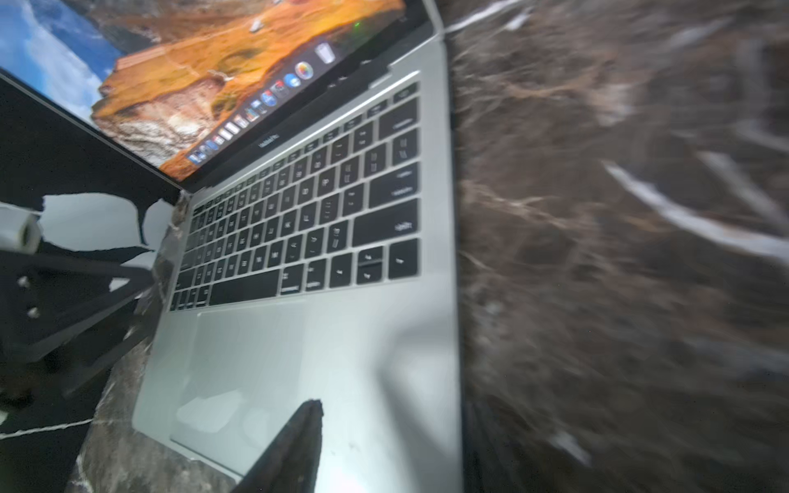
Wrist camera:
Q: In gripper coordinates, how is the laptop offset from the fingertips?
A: The laptop is 8.0 centimeters to the left, 8.8 centimeters up and 15.6 centimeters forward.
